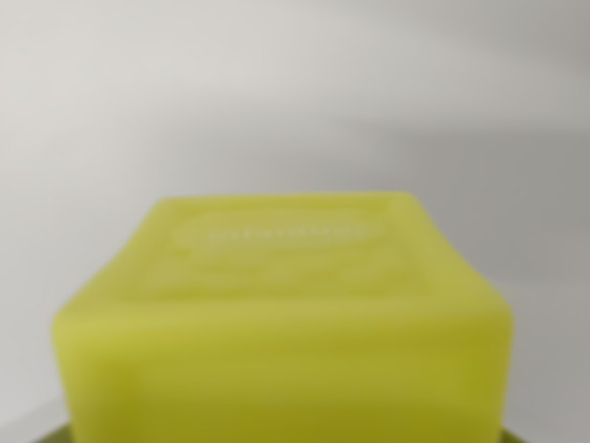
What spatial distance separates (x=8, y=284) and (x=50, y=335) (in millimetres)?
28

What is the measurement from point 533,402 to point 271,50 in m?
0.185

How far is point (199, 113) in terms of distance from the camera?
0.660ft

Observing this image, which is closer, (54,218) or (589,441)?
(54,218)

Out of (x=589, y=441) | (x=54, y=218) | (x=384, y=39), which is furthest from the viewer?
(x=589, y=441)

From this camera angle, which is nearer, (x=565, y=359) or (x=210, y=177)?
(x=210, y=177)

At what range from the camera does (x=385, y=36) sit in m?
0.192

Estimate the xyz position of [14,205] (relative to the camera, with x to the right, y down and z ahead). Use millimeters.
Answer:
(-112, -7, 214)

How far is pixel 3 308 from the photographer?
0.227 m

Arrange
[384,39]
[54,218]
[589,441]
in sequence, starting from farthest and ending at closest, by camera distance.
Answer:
1. [589,441]
2. [54,218]
3. [384,39]

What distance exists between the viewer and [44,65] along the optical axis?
197mm

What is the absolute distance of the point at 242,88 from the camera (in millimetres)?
198

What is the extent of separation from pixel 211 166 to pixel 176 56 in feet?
0.138

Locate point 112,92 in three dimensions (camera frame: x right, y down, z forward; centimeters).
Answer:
(-6.8, -4.8, 20.0)

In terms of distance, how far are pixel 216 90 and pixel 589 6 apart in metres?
0.135

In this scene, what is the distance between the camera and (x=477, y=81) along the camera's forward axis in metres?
0.196

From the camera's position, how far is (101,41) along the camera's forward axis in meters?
0.194

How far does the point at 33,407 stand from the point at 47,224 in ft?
0.293

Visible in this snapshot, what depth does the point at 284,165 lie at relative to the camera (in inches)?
8.13

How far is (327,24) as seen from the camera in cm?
19.1

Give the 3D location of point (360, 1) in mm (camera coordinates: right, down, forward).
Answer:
(23, -78, 189)

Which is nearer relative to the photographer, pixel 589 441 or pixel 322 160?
pixel 322 160

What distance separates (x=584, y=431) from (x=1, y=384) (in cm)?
25.9
